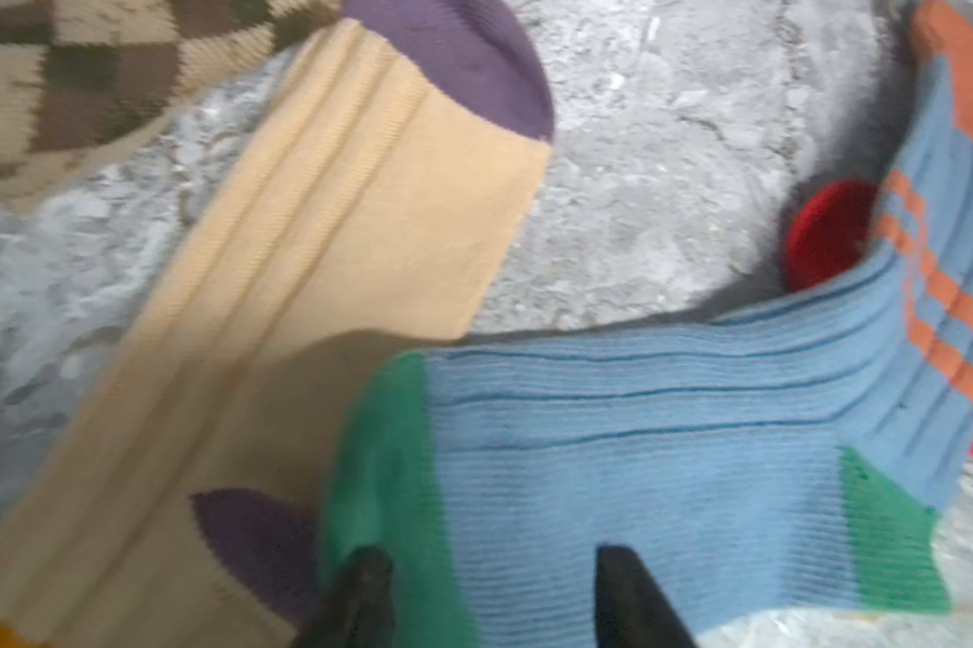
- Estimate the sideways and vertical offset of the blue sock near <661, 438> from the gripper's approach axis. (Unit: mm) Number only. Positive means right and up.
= 41, -25
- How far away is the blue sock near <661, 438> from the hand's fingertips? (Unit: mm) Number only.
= 74
